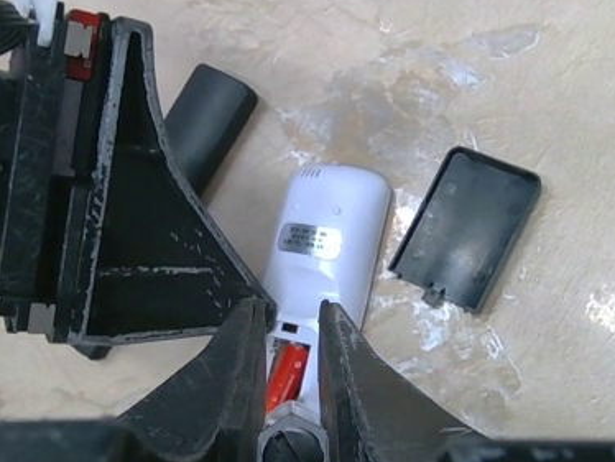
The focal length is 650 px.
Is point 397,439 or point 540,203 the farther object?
point 540,203

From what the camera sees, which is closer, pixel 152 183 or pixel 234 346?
pixel 234 346

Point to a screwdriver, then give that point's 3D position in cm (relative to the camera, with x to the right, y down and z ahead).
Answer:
(293, 459), at (-0.2, 3.8, 10.6)

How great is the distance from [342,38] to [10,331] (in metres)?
0.191

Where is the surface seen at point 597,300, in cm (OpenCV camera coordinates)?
(10.1, 2.4, 22.5)

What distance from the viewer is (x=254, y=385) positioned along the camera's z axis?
9.6cm

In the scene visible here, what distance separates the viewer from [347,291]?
24.9 centimetres

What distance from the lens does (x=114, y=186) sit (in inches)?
7.90

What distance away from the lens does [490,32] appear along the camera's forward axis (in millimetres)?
268

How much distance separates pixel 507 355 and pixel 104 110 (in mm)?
160

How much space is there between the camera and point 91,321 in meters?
0.197

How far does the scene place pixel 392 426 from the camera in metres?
0.078

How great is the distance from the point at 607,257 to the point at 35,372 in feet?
0.884

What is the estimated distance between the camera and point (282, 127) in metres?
0.299

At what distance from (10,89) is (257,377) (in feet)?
0.438

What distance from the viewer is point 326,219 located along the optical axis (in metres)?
0.253

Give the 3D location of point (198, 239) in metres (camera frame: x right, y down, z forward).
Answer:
(-0.038, 0.003, 0.222)

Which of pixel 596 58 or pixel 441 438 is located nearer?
pixel 441 438
